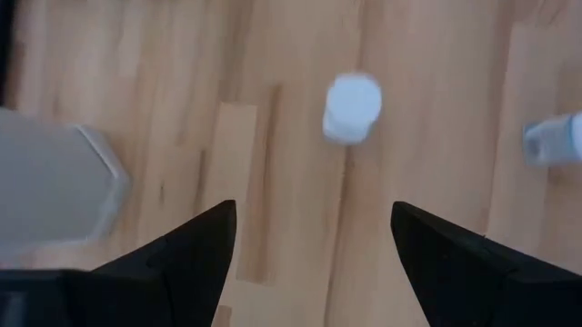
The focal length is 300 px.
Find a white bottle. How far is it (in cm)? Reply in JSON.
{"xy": [355, 92], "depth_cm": 20.7}
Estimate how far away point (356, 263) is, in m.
0.285
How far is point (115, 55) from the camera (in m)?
0.318
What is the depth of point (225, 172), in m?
0.301
